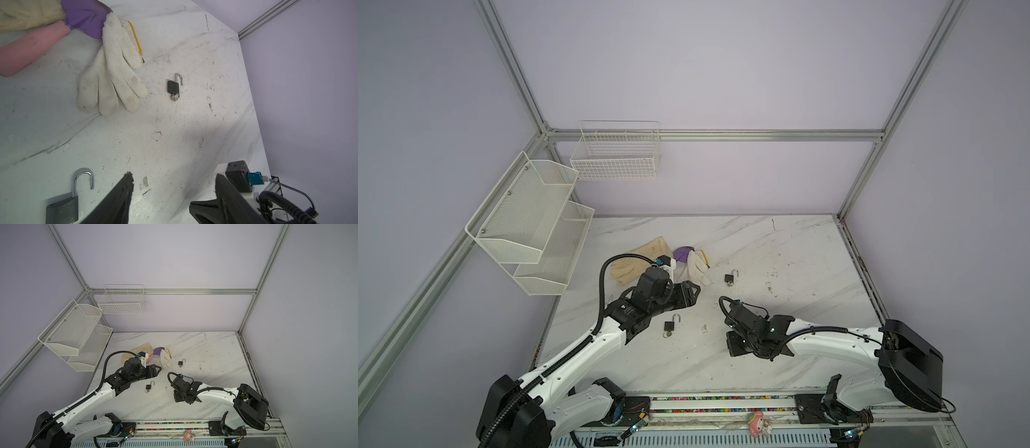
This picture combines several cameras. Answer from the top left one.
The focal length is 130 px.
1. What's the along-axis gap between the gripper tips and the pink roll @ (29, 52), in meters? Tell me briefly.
Around 0.119 m to go.
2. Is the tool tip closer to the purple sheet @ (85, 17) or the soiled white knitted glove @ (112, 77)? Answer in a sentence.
Closer one's the soiled white knitted glove.
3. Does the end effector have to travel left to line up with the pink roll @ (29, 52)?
yep
